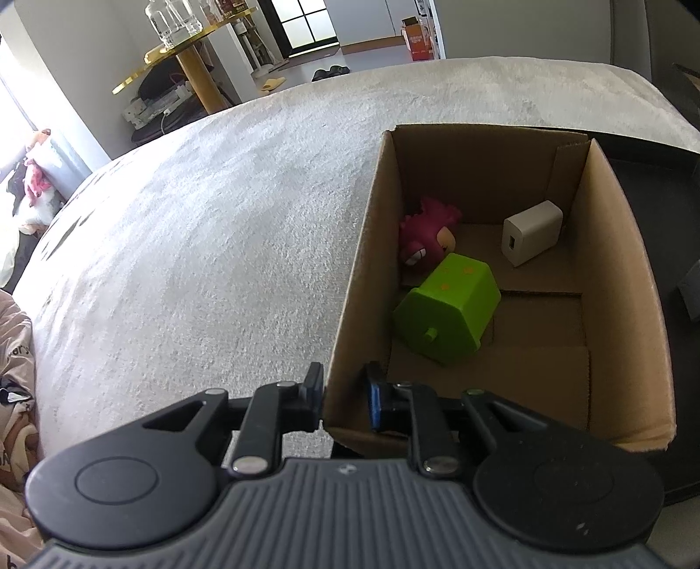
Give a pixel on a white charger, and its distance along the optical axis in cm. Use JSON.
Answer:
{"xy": [532, 232], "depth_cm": 19.0}

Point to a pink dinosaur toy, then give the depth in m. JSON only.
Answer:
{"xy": [427, 237], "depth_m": 0.207}

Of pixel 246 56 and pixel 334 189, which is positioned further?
pixel 246 56

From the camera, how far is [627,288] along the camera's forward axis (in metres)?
0.122

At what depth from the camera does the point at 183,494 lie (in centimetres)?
4.6

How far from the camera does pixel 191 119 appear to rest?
3.840 ft

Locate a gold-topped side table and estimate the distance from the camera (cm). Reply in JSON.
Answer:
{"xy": [193, 57], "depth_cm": 74.5}

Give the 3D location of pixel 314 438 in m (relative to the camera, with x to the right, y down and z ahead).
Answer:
(-0.021, 0.096, 0.199)

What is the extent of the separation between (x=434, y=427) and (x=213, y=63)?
5.753 feet

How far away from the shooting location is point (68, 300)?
0.441 meters

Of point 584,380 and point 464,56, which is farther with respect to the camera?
point 464,56

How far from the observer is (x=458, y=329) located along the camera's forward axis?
0.166 metres

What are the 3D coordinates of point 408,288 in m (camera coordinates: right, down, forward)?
(0.043, -0.003, 0.223)

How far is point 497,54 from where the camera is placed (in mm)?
1061

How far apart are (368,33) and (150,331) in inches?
102.46

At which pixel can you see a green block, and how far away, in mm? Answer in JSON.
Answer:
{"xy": [446, 315], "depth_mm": 166}

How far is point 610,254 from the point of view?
0.140m

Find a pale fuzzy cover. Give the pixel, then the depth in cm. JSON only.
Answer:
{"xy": [197, 241], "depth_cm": 36.9}

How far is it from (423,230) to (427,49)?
1970mm

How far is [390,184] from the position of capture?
195 millimetres

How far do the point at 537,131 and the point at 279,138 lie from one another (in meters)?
0.415

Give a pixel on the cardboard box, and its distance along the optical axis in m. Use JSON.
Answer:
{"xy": [613, 263], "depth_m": 0.137}

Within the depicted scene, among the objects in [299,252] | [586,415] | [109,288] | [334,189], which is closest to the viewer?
[586,415]
